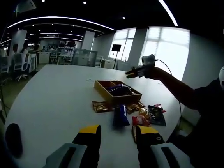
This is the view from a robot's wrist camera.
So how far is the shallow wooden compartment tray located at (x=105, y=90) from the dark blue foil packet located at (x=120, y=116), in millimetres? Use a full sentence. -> Taking depth into account, the shallow wooden compartment tray located at (x=105, y=90) and the dark blue foil packet located at (x=120, y=116) are 178 mm apart.
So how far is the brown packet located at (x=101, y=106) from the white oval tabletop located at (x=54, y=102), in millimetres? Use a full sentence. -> Taking depth into account, the brown packet located at (x=101, y=106) and the white oval tabletop located at (x=54, y=102) are 196 mm apart.
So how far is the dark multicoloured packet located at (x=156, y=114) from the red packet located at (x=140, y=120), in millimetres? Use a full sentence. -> Taking depth into account, the dark multicoloured packet located at (x=156, y=114) and the red packet located at (x=140, y=120) are 117 mm apart.
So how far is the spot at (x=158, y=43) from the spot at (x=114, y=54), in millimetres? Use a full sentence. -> Taking depth into account, the spot at (x=158, y=43) and the spot at (x=114, y=54) are 2320 mm apart.
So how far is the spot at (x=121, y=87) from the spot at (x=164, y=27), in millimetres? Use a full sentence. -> Taking depth into account, the spot at (x=121, y=87) and the spot at (x=164, y=27) are 3149 mm apart.
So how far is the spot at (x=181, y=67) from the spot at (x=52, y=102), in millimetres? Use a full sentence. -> Taking depth into account, the spot at (x=181, y=67) and the spot at (x=52, y=102) are 2700 mm apart.
